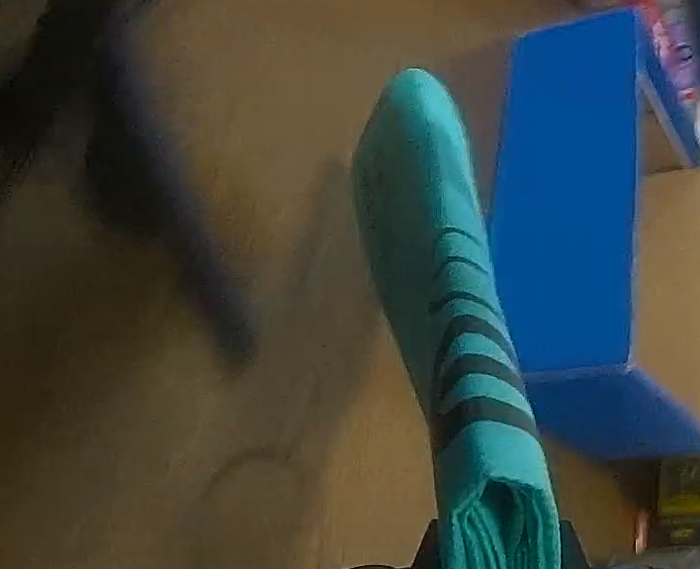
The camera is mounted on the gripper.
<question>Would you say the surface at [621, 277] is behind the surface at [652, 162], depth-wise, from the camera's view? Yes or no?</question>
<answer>no</answer>
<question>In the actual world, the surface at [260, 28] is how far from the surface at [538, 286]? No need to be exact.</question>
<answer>213 mm</answer>
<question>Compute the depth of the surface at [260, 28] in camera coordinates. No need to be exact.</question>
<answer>332 mm</answer>
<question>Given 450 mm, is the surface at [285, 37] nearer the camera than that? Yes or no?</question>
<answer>yes</answer>
